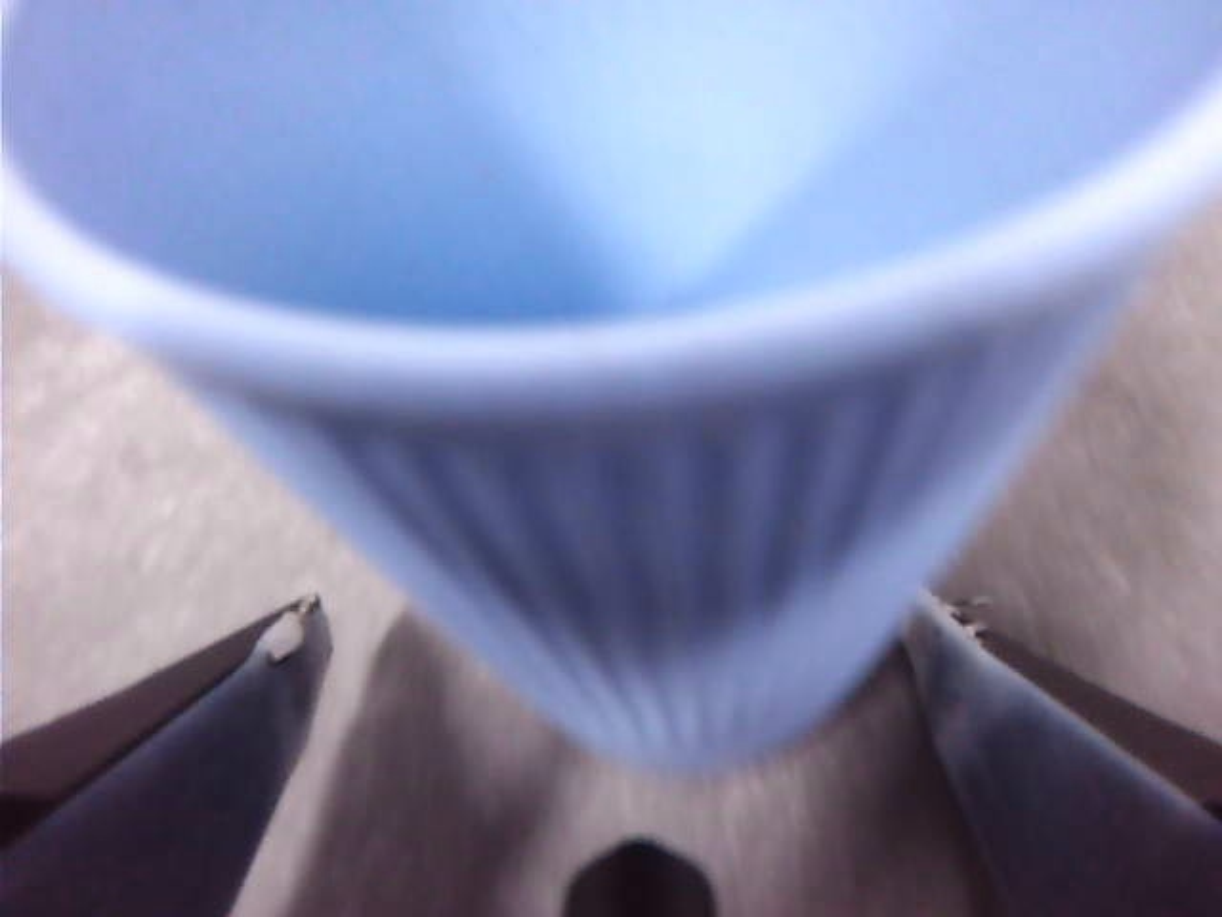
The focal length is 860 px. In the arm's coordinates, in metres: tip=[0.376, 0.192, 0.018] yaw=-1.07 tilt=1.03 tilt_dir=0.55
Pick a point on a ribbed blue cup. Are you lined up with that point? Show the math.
Ribbed blue cup: at (587, 430)
Where the gripper would land if lowered vertically: (626, 628)
Gap right in the image ≈ 0.003 m
Gap up in the image ≈ -0.024 m (as if seen from straight overhead; perspective puts the point's pixel above the landing spot)
Image right, in the arm's axes = (cos(yaw), sin(yaw)) = (cos(-1.07), sin(-1.07)) = (0.480, -0.877)
Image up, in the arm's axes = (-sin(yaw), cos(yaw)) = (0.877, 0.480)
Move = gap right × image right + gap up × image up = 0.003 × (0.480, -0.877) + (-0.024) × (0.877, 0.480) = (-0.020, -0.014) m
Target = tip + move = (0.376, 0.192) + (-0.020, -0.014) = (0.356, 0.178) m
Length of the move = √((-0.020)² + (-0.014)²) = 0.024 m
Lined up (within 0.02 m)? 0.024 ≥ 0.02, so no
